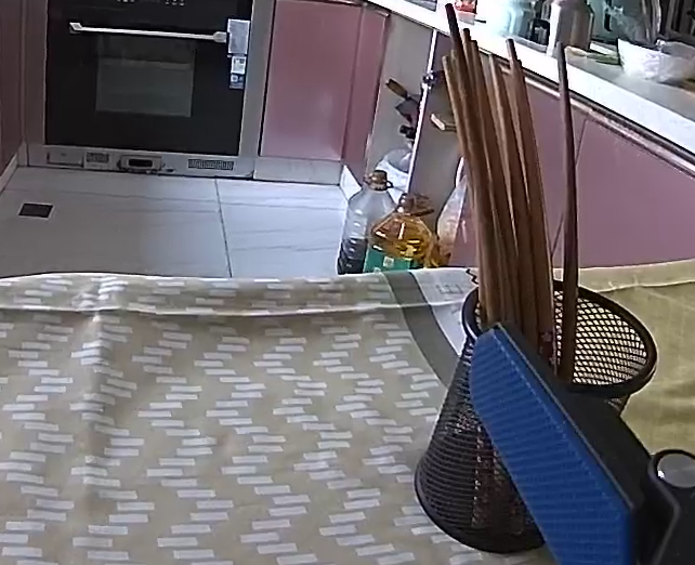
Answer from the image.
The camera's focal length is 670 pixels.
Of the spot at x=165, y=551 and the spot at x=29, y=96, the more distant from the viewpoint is the spot at x=29, y=96.
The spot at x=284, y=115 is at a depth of 2.51 m.
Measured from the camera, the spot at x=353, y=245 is 1.95 m away.
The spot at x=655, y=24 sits 1.65 m from the camera.
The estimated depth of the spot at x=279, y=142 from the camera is 2.56 m.
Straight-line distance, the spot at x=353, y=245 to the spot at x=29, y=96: 1.34 m.
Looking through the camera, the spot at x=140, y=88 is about 2.31 m away.
